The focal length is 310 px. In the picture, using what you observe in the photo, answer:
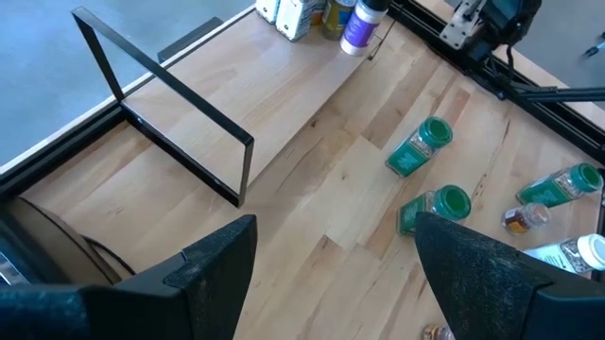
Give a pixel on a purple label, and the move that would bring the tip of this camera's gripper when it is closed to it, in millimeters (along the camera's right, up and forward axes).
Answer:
[357,28], offset (75, 247, 373)

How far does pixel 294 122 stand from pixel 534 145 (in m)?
0.518

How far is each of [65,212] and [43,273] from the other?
0.193 m

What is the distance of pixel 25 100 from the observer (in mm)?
1188

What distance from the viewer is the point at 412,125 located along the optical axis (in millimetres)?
557

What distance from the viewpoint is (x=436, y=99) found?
602 millimetres

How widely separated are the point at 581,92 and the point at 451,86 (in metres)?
0.237

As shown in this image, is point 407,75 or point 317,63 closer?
point 317,63

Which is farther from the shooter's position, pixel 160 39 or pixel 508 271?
pixel 160 39

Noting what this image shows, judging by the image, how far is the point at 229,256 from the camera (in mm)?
78

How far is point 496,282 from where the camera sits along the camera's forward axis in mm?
66

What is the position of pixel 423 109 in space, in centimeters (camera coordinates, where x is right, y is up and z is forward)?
(22.6, 12.1, 58.2)

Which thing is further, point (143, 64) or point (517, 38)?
point (517, 38)

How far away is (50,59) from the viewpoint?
128.7cm

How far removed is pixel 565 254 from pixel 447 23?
0.532m

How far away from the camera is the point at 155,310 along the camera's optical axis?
4.9 centimetres

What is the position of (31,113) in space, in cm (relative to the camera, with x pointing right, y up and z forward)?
(-105.6, 22.8, 117.3)

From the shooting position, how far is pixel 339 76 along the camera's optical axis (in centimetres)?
50.0
